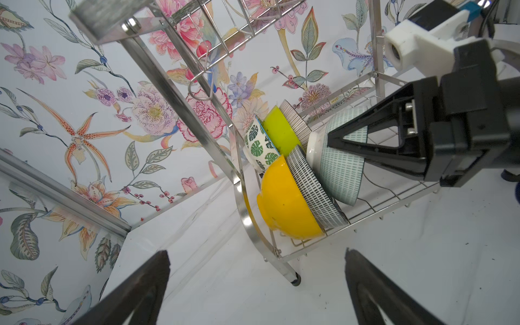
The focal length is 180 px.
**Please say if the speckled bowl located at (x=312, y=183) is on the left or right of the tool. Answer in a sentence.**
From the hand's current position, the speckled bowl located at (x=312, y=183) is to the right.

**7 inches forward along the gripper axis — would that still leave it short of the speckled bowl located at (x=312, y=183)?**
No

**What lateral offset separates the rack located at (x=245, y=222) from the gripper's fingertips, in inches? Answer in a sentence.**
The lateral shift required before the jaws line up with the rack is 0.5 inches to the left.

**how far forward must the claw go to be level with the rack
Use inches. Answer in a sentence.**
Ignoring sideways offset, the rack is ahead of the fingertips along the approach axis by 3.6 inches.

**Where does the celadon bowl located at (x=338, y=174) sit, left or right, with respect to the gripper? Answer in a sentence.**
Measured against the claw, the celadon bowl located at (x=338, y=174) lies right.

